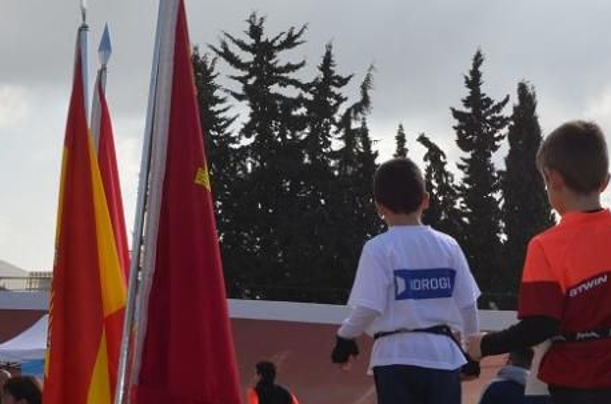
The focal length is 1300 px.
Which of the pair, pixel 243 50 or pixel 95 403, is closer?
pixel 95 403

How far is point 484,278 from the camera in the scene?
195 ft

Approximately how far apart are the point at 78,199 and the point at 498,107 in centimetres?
6180

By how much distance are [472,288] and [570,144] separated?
4.44ft

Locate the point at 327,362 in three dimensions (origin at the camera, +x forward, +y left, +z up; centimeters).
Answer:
(3635, -62, -448)

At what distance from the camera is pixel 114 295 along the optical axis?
5150mm

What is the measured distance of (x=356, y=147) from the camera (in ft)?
202

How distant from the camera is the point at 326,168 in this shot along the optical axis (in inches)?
2371

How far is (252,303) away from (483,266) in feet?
64.0

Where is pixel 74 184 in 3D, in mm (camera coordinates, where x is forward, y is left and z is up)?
(5246, 917, 67)

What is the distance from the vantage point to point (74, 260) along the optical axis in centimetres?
516

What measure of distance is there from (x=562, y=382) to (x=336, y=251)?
171ft

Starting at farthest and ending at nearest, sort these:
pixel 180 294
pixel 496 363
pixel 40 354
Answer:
pixel 496 363
pixel 40 354
pixel 180 294

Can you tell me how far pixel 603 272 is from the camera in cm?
486

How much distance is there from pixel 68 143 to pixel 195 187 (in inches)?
30.4

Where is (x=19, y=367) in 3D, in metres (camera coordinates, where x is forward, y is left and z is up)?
(15.97, 3.46, -2.01)

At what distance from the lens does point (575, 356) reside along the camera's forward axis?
15.7 ft

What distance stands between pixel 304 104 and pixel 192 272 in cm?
5756

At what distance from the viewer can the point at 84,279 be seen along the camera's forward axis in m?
5.13

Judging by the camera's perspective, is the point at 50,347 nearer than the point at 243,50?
Yes

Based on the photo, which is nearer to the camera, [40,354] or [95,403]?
[95,403]

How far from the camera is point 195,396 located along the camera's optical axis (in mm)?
4621

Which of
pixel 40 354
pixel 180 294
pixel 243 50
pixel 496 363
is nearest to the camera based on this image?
pixel 180 294
